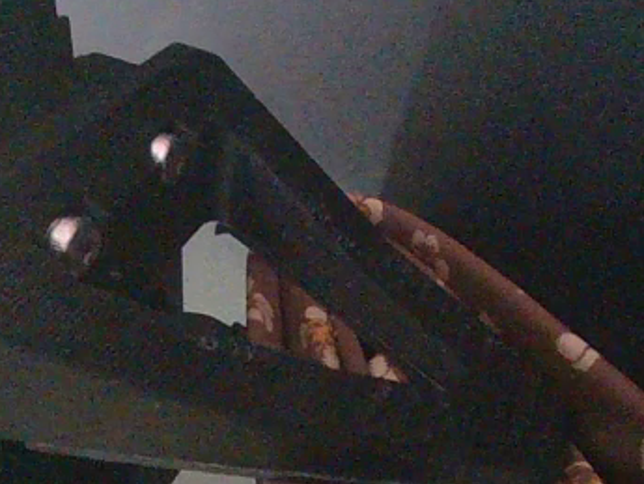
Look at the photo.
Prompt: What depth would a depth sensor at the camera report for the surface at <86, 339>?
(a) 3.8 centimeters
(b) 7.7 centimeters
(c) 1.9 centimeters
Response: b

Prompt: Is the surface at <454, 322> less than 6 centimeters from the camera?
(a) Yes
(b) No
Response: b

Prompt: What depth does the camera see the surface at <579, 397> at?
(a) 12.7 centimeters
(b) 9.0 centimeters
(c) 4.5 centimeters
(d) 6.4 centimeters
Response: b

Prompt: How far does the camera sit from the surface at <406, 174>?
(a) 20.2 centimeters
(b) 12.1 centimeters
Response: b

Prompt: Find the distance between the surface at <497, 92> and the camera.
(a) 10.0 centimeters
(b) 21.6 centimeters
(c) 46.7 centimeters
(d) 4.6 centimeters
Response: a

